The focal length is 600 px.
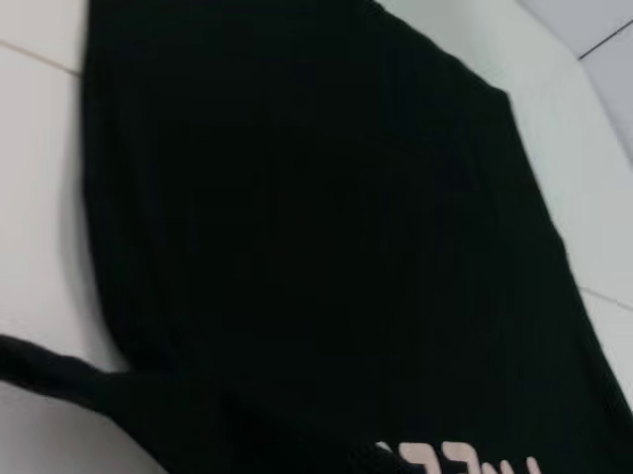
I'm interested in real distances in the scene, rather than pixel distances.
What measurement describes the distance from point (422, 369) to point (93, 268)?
0.22m

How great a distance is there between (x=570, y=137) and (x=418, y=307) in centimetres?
56.9

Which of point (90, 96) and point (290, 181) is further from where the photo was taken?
point (290, 181)

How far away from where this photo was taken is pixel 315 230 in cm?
39.1

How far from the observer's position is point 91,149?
0.30 meters

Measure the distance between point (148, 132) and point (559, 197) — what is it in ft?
1.80

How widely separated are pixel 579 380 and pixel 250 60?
38.6 centimetres

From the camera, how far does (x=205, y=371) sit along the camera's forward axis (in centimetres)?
27.9

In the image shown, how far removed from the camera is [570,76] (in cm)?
103.3

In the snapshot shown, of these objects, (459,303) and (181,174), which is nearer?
(181,174)

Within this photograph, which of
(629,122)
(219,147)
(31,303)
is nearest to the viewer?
(31,303)

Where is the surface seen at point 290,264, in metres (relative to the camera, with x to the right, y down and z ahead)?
(-0.012, 0.014, 0.359)

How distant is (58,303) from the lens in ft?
0.84

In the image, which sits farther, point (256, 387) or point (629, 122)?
point (629, 122)

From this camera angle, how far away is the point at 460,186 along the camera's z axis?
1.852 feet

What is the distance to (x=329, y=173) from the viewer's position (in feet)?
1.42

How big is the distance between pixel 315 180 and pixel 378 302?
3.73 inches

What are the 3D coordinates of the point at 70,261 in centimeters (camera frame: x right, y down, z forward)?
(-10.6, 0.9, 27.0)

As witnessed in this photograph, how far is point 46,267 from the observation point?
0.859 feet

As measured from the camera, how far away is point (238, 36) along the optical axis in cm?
43.9

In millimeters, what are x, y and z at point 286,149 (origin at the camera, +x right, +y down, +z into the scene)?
(-16, -62, 411)

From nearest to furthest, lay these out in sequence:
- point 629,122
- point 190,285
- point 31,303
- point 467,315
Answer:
point 31,303 < point 190,285 < point 467,315 < point 629,122

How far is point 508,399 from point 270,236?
22.4 cm
